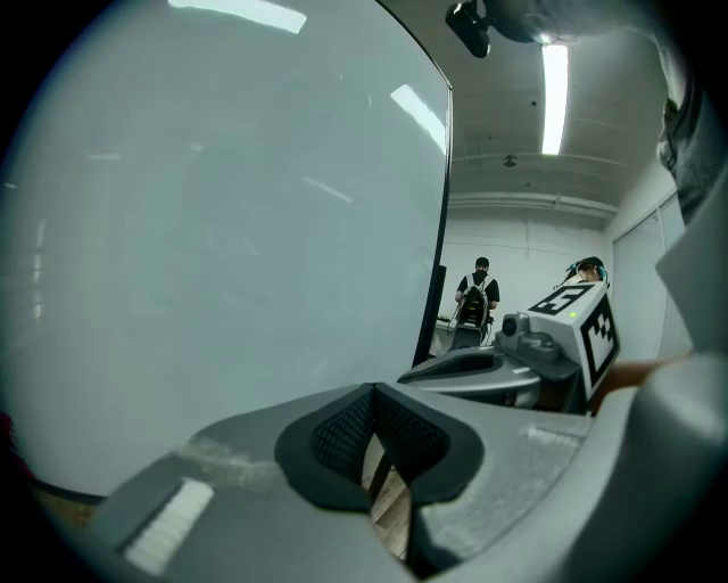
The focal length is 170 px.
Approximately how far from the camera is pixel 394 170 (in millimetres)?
203

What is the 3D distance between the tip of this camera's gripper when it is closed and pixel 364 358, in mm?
113

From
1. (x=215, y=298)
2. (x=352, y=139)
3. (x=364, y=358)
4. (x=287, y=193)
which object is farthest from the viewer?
(x=364, y=358)

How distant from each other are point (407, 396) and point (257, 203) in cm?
16.1

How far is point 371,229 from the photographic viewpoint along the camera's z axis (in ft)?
0.635

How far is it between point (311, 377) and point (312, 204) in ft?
0.557

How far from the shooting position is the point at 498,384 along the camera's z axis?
85mm

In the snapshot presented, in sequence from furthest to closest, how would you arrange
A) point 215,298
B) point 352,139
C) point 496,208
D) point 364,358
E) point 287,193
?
point 496,208, point 364,358, point 352,139, point 287,193, point 215,298

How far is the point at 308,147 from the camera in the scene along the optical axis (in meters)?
0.123

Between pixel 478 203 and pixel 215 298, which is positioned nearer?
pixel 215 298

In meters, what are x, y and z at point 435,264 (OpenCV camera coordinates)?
(0.131, -0.054, 0.307)

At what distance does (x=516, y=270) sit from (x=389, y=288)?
267.0 cm

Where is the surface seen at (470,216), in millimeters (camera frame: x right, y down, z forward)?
(1684, -1234, 2376)

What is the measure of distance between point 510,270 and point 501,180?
4.447ft

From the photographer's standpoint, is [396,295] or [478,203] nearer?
[396,295]

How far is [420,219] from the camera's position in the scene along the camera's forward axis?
258 millimetres

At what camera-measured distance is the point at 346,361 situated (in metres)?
0.197

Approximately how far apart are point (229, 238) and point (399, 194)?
211 millimetres

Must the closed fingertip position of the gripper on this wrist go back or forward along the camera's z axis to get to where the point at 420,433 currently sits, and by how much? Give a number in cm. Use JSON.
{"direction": "back", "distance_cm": 5.2}

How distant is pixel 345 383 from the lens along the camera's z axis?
0.201 m

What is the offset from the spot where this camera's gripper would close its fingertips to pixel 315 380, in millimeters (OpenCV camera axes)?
(-62, 41, 59)

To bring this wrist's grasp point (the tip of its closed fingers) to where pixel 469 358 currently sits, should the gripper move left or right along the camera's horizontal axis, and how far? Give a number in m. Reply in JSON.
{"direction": "right", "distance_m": 0.090}

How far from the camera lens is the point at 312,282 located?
0.504ft

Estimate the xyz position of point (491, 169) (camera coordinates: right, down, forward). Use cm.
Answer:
(181.2, -178.7, 180.4)

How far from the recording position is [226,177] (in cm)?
8.8

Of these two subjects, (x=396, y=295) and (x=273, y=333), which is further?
(x=396, y=295)

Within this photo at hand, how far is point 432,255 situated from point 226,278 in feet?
0.989
